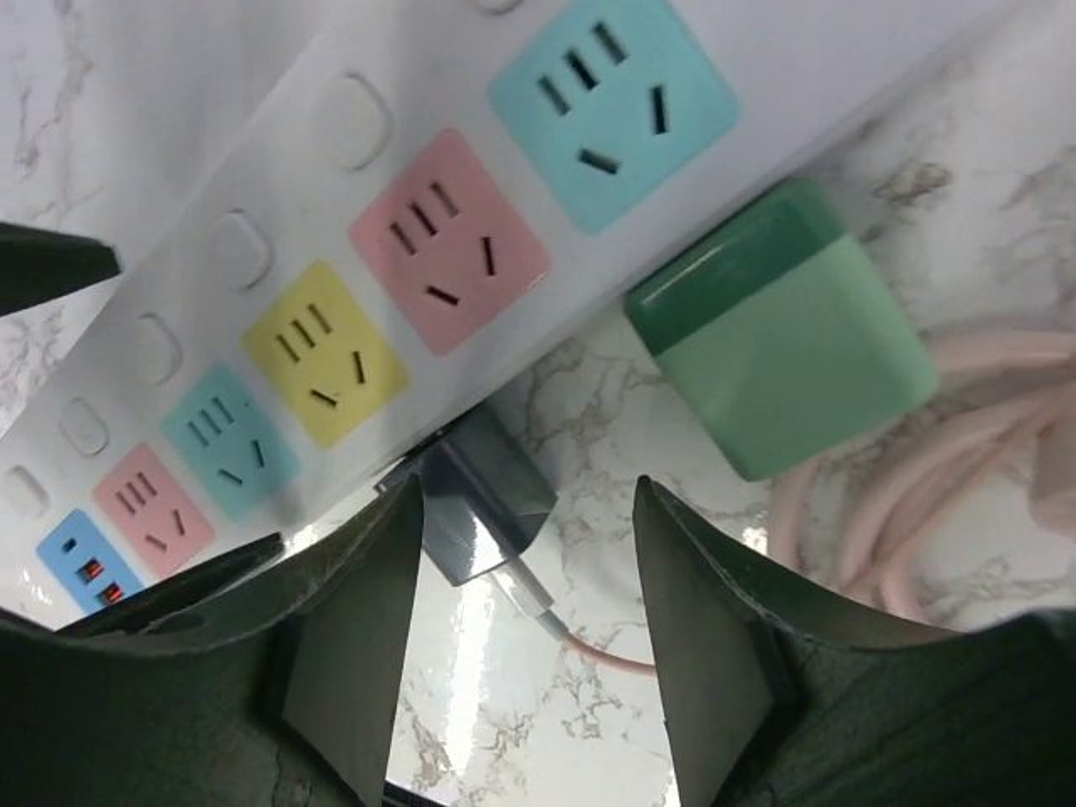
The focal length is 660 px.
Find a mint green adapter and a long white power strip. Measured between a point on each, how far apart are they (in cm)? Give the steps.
Mint green adapter: at (775, 327), depth ≈ 11.5 cm
Long white power strip: at (461, 172), depth ≈ 12.7 cm
Gap in the image plane ≈ 6.5 cm
Depth gap = 12.7 − 11.5 = 1.2 cm
Distance = √(gap in the image plane² + depth gap²) = √(6.5² + 1.2²) = 6.6 cm
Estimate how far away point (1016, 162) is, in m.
0.12
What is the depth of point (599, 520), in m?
0.18
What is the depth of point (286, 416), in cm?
16.1
